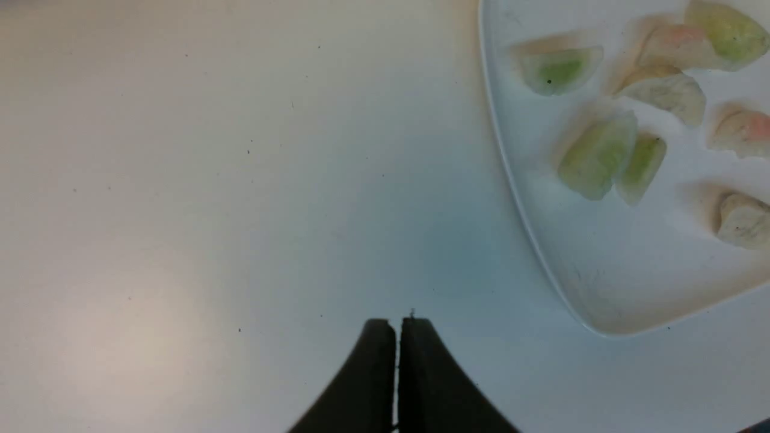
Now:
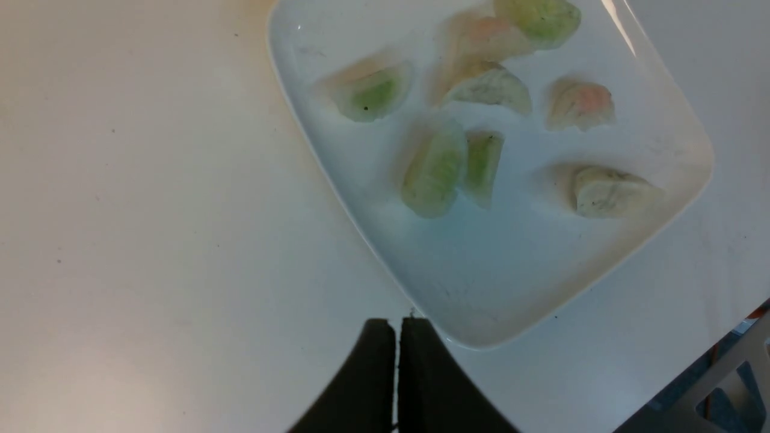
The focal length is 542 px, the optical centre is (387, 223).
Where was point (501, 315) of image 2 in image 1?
[621, 311]
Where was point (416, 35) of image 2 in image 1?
[608, 25]
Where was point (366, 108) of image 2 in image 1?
[549, 81]
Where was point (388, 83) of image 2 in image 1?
[577, 63]
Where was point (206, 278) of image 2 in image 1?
[369, 201]
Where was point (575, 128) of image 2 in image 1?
[733, 153]
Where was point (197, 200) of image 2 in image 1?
[378, 128]
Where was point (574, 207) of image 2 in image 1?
[716, 228]
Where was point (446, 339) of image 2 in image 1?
[565, 319]
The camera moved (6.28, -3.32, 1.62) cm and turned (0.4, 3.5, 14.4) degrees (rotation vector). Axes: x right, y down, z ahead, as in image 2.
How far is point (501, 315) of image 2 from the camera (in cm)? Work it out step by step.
Match in image 1: (621, 311)
Lens distortion: small
Corrected for the turn = (621, 311) rotated by (-0.4, -3.5, -14.4) degrees = (598, 257)
Disparity in x = 598 - 501 = 97 px
Pixels from centre = 598 - 387 = 211 px
Depth = (focal length · move right - pixels from centre · move ahead) / disparity = (542 · 6.28 - 211 · 1.62) / 97 = (3403.76 - 341.82) / 97 = 3061.94 / 97 = 31.6 cm
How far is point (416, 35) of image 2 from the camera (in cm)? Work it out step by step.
Match in image 1: (608, 25)
Lens distortion: small
Corrected for the turn = (608, 25) rotated by (-0.4, -3.5, -14.4) degrees = (516, -10)
Disparity in x = 516 - 416 = 100 px
Pixels from centre = 516 - 387 = 129 px
Depth = (focal length · move right - pixels from centre · move ahead) / disparity = (542 · 6.28 - 129 · 1.62) / 100 = (3403.76 - 208.98) / 100 = 3194.78 / 100 = 31.9 cm
